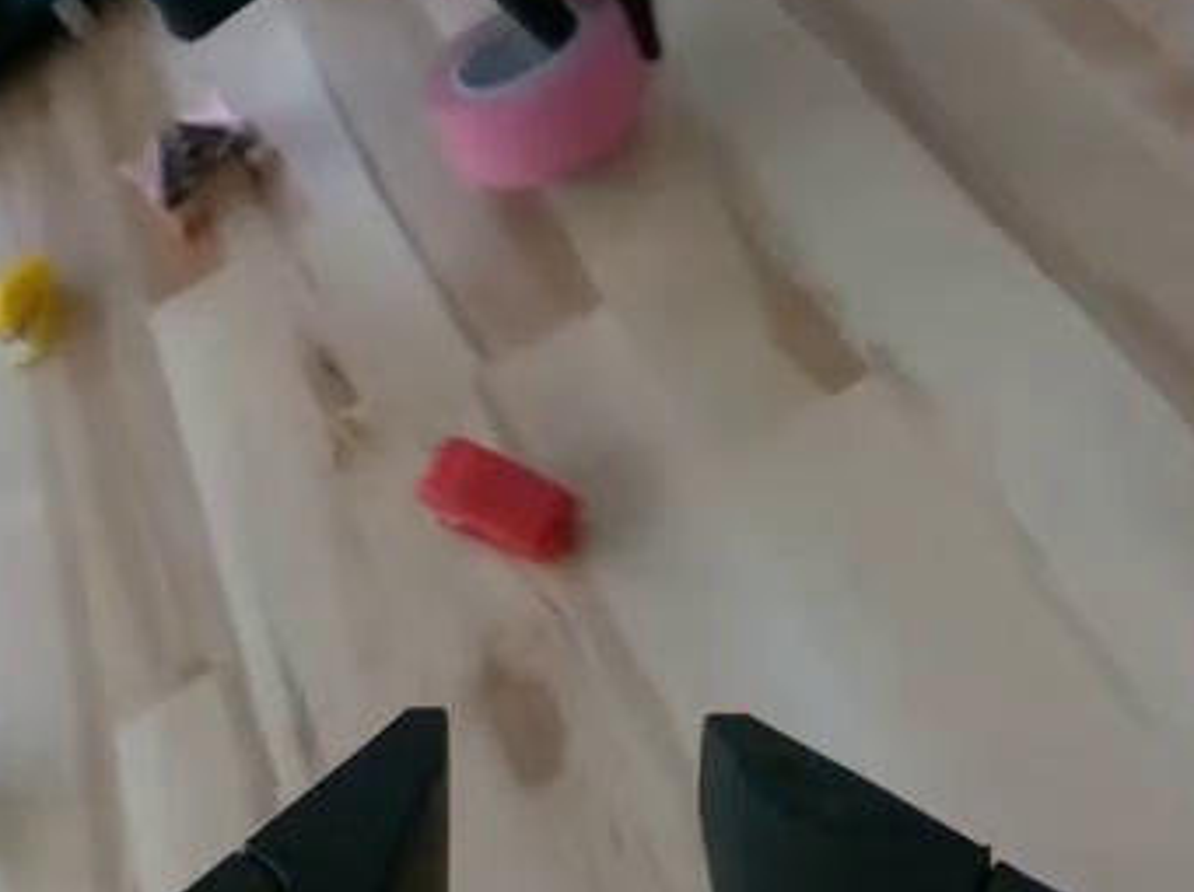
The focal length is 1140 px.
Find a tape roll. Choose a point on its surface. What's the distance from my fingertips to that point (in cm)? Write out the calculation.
Where the fingertips would meet: pixel (582, 784), depth ~ 11.0 cm
Tape roll: pixel (533, 106), depth ~ 30.7 cm
Ahead = object depth - fingertip depth = 30.7 - 11.0 = 19.7 cm
Right of the fingertips ~ 0.5 cm
Down from the fingertips ~ -14.9 cm
Distance = sqrt(ahead**2 + right**2 + down**2) = sqrt(19.7**2 + 0.5**2 + (-14.9)**2) = 24.7 cm
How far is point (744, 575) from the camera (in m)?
0.26
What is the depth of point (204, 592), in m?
0.33
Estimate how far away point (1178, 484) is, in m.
0.23
